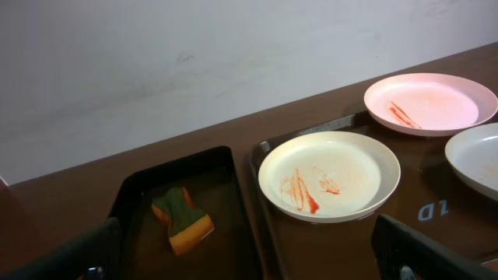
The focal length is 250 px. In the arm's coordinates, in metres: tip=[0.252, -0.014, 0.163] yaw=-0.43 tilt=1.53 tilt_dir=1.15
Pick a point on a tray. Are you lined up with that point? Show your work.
Tray: at (322, 250)
Going straight down, the gripper lands: below the image
Offset right in the image ≈ 0.040 m
Offset up in the image ≈ 0.111 m
Image right, in the arm's axes = (cos(yaw), sin(yaw)) = (cos(-0.43), sin(-0.43)) = (0.909, -0.417)
Image up, in the arm's axes = (-sin(yaw), cos(yaw)) = (0.417, 0.909)
Move = offset right × image right + offset up × image up = 0.040 × (0.909, -0.417) + 0.111 × (0.417, 0.909) = (0.083, 0.084) m
Target = tip + move = (0.252, -0.014) + (0.083, 0.084) = (0.335, 0.070) m
Length of the move = √(0.083² + 0.084²) = 0.118 m
Lined up (within 0.02 m)? 0.118 ≥ 0.02, so no
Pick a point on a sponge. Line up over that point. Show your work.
Sponge: at (179, 215)
Going straight down, the gripper lands: below the image
Offset right in the image ≈ -0.125 m
Offset up in the image ≈ 0.170 m
Image right, in the arm's axes = (cos(yaw), sin(yaw)) = (cos(-0.43), sin(-0.43)) = (0.909, -0.417)
Image up, in the arm's axes = (-sin(yaw), cos(yaw)) = (0.417, 0.909)
Move = offset right × image right + offset up × image up = -0.125 × (0.909, -0.417) + 0.170 × (0.417, 0.909) = (-0.043, 0.207) m
Target = tip + move = (0.252, -0.014) + (-0.043, 0.207) = (0.209, 0.193) m
Length of the move = √((-0.043)² + 0.207²) = 0.211 m
Lined up before the move (within 0.02 m)? 0.211 ≥ 0.02, so no
